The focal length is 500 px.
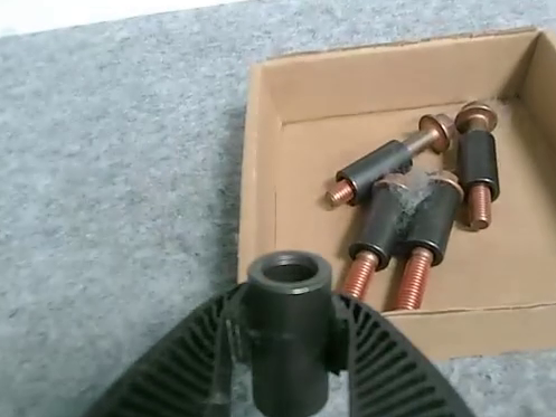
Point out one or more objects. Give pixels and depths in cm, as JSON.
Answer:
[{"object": "cardboard box", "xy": [394, 75], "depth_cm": 26.1}, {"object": "black sleeve", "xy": [288, 338], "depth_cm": 11.1}]

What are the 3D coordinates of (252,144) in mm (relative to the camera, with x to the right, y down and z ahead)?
(-11, -27, 211)

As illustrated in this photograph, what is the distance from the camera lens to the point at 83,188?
0.894ft

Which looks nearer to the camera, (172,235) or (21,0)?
(172,235)

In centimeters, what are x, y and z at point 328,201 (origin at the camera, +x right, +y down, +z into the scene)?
(2.3, -0.3, 23.4)

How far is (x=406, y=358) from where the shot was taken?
97mm

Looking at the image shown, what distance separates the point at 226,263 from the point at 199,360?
0.412 feet

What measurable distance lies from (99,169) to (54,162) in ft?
0.096

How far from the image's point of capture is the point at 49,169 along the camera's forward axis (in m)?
0.288

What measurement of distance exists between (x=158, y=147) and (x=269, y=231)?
0.109 m

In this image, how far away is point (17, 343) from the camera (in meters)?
0.213

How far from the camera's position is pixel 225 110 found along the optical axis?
30.3 centimetres

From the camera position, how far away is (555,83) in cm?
23.2

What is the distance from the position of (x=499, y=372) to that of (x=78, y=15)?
1.261 feet

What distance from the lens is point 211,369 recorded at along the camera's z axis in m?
0.097

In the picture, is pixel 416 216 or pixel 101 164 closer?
pixel 416 216

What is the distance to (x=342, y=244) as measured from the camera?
0.221 meters
